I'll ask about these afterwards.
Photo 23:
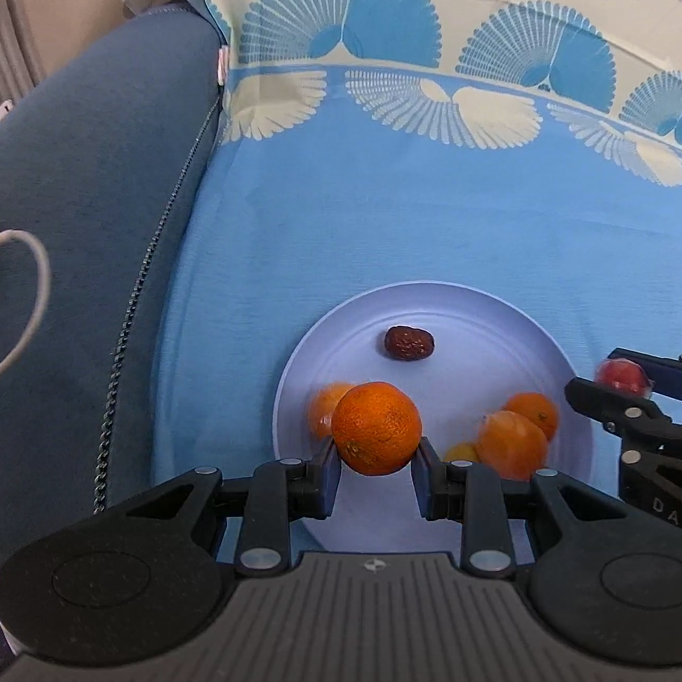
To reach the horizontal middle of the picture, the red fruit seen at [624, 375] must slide left.
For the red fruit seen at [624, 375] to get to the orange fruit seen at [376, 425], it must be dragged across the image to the left.
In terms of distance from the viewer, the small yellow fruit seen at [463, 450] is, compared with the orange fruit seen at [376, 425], farther.
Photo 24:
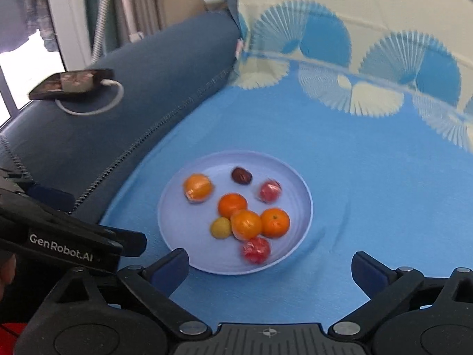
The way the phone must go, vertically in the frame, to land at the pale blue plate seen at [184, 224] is down.
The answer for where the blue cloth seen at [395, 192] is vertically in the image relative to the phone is down.
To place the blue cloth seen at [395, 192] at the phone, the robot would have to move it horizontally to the left in the image.
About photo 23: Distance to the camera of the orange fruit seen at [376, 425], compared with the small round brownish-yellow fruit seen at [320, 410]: closer.
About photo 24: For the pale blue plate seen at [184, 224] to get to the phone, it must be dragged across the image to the left.
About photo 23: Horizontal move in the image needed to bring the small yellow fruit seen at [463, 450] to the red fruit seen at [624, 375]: right.
